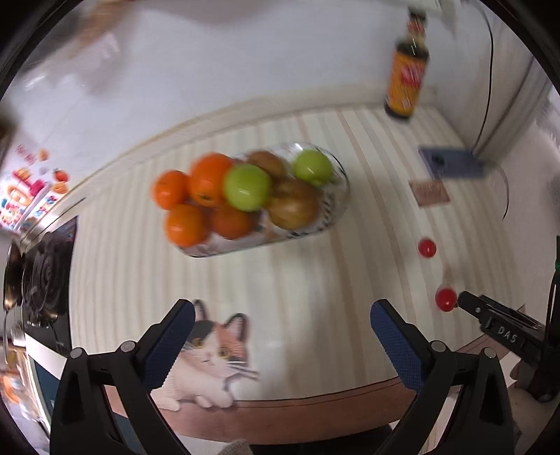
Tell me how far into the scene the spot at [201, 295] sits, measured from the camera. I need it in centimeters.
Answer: 28.4
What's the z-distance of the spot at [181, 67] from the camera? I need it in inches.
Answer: 9.6
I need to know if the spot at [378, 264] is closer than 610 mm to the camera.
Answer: yep
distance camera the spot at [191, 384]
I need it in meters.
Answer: 0.239
